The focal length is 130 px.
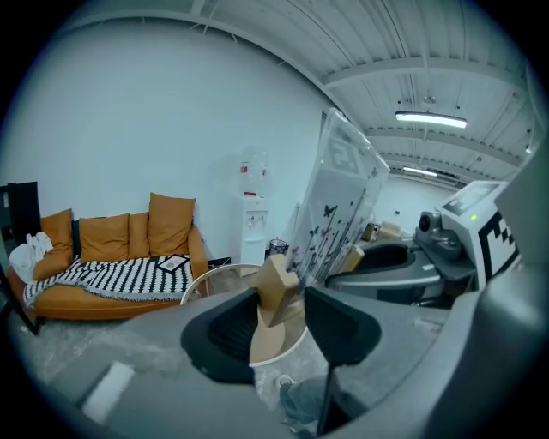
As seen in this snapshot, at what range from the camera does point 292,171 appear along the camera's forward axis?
64.27 inches

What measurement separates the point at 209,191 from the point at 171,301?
926mm

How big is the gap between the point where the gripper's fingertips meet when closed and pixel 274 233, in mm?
1624

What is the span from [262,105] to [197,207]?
1.28 m

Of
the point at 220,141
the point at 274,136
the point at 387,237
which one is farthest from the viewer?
the point at 387,237

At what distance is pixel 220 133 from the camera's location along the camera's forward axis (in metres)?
1.01

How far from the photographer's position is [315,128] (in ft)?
5.46

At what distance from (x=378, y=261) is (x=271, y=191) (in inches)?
57.14

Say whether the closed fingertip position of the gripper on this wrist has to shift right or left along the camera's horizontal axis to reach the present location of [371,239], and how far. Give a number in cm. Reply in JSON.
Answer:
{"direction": "right", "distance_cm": 263.7}

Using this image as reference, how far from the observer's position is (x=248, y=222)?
1.14m

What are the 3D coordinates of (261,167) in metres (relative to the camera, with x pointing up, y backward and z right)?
(0.474, -1.096, -0.140)

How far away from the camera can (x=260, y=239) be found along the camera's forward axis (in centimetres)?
125.3

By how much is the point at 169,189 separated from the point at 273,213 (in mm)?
1142

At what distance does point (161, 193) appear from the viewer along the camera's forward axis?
2.818 feet

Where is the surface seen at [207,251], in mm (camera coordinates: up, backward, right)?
(-322, -1235, -727)

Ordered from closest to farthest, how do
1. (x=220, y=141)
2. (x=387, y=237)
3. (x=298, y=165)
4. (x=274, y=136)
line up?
(x=220, y=141), (x=274, y=136), (x=298, y=165), (x=387, y=237)

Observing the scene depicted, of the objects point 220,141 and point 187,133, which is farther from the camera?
point 220,141

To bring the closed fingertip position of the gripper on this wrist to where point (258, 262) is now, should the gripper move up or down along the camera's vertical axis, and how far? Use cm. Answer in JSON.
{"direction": "down", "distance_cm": 39.0}

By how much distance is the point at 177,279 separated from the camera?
62.3cm

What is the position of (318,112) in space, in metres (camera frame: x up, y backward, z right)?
(1.690, -1.621, 0.649)

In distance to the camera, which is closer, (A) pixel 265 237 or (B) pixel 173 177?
(B) pixel 173 177

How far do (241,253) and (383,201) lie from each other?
5273 mm

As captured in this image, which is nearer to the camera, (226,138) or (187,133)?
(187,133)

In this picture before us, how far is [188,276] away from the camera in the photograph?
2.198 ft

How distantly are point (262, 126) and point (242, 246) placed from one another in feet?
4.19

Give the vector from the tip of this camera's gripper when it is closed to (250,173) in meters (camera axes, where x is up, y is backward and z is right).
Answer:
(0.468, -0.973, -0.236)

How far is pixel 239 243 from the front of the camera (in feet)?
3.86
